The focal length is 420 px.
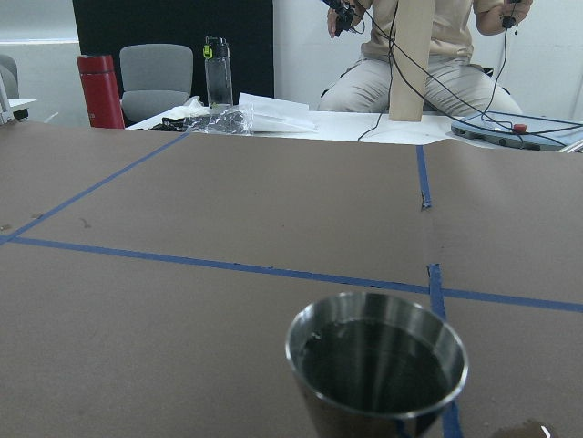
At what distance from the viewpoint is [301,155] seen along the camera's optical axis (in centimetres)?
63.4

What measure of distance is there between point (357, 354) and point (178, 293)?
22.8 centimetres

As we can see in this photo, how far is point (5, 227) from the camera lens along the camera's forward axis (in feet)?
1.434

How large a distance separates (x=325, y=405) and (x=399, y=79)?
1215 mm

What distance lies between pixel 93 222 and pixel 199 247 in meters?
0.136

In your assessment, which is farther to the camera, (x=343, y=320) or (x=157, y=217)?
(x=157, y=217)

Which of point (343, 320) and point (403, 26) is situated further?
point (403, 26)

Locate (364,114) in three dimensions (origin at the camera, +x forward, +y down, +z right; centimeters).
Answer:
(133.6, -33.7, 23.0)

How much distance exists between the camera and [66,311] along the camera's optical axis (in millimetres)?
315

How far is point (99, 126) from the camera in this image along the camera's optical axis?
2.763 feet

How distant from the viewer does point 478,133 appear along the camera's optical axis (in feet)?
3.424

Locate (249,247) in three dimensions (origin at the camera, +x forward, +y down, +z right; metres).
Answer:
(0.394, 0.024, -0.040)

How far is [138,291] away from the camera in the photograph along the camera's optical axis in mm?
336

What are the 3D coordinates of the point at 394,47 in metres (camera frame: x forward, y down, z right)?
(1.168, -0.478, 0.284)

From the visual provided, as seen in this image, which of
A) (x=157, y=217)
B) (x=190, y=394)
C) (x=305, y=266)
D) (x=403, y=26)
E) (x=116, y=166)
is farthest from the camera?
(x=403, y=26)

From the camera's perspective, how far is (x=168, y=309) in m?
0.315

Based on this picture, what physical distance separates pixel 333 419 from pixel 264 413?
0.144m

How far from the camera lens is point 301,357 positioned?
0.125m

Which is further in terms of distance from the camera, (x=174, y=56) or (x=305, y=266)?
(x=174, y=56)

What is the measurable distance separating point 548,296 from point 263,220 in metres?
0.263

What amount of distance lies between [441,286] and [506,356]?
7.9 centimetres

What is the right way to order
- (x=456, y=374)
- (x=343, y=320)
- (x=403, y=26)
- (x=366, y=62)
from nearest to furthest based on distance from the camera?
(x=456, y=374)
(x=343, y=320)
(x=403, y=26)
(x=366, y=62)

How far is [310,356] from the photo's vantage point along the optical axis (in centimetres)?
12.9
